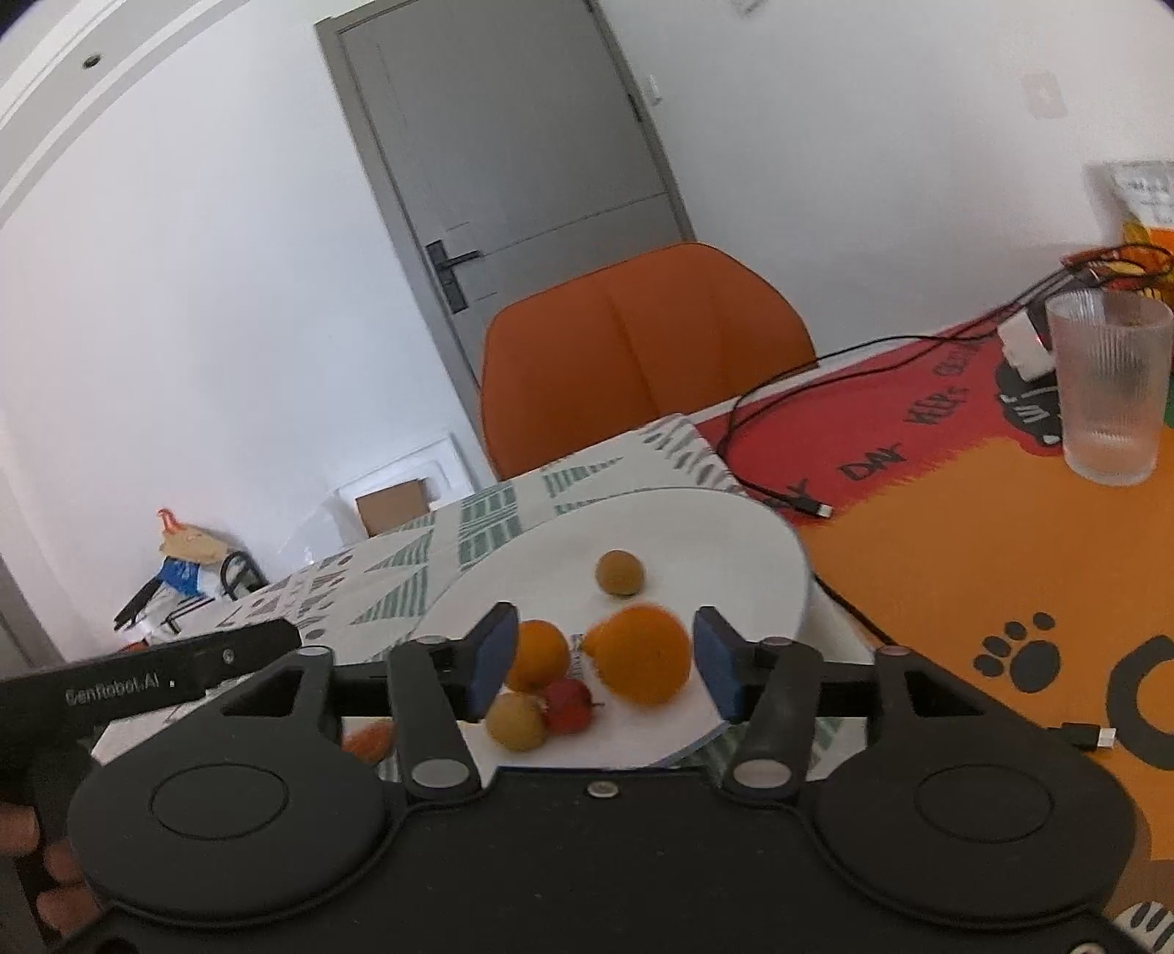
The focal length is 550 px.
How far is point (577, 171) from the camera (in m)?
1.50
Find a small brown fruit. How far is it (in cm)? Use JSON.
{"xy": [617, 571], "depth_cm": 29.6}
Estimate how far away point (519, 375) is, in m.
0.74
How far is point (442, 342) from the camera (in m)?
1.61
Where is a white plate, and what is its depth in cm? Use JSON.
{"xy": [711, 548], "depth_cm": 28.4}
